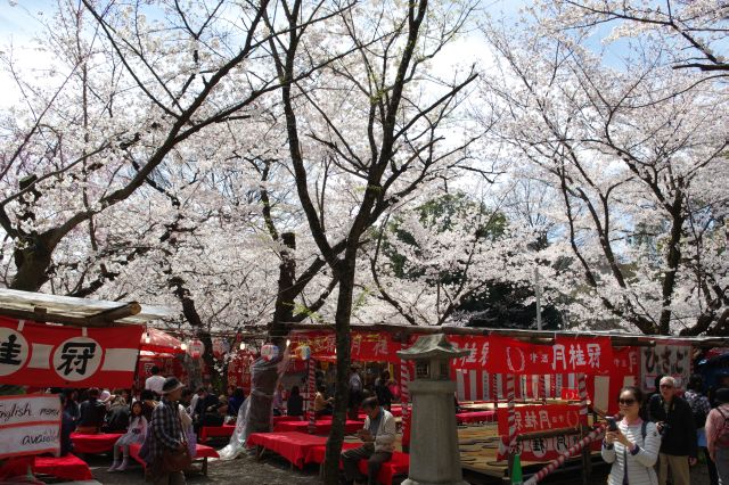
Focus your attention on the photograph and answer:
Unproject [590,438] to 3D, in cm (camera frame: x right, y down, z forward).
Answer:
(299, 260, 786)

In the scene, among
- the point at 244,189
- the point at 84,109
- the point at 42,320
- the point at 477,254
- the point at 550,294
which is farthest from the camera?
the point at 550,294

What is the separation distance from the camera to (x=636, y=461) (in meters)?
5.17

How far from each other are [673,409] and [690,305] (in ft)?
45.9

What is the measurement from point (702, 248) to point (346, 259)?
12574 mm

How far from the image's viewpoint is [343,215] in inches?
731

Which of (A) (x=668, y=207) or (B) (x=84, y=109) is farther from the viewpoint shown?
(A) (x=668, y=207)

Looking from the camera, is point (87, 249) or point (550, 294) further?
point (550, 294)

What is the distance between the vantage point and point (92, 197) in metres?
14.2

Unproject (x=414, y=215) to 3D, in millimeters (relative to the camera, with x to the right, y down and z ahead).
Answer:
(1924, -1039, 23109)

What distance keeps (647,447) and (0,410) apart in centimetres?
655

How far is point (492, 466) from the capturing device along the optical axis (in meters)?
10.2

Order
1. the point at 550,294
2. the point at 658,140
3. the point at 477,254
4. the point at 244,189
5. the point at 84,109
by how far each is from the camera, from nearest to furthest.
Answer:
1. the point at 84,109
2. the point at 658,140
3. the point at 244,189
4. the point at 477,254
5. the point at 550,294

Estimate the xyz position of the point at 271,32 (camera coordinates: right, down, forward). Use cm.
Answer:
(-139, -316, 894)

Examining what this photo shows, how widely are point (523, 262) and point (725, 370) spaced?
1254cm

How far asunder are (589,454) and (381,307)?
1745cm

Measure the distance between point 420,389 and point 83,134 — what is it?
9.64 meters

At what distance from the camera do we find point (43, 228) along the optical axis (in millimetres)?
12352

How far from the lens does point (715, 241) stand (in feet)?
58.3

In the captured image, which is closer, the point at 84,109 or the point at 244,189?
the point at 84,109

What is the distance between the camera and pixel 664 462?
27.0 ft

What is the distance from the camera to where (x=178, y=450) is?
7000 millimetres

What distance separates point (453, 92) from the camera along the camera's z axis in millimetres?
9719
